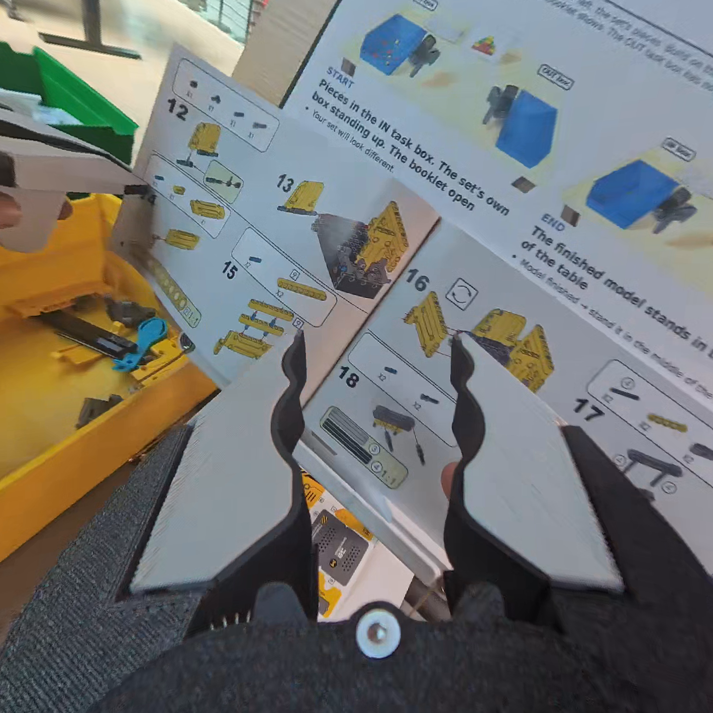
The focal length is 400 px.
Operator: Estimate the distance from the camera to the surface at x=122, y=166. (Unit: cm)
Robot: About 24.4 centimeters
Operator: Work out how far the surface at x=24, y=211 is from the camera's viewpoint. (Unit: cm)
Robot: About 22.6 centimeters
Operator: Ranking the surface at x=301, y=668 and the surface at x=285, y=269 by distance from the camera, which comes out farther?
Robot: The surface at x=285, y=269
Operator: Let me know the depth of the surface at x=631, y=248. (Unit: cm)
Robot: About 16.6 centimeters
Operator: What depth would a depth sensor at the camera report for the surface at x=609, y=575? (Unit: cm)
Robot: About 5.8 centimeters
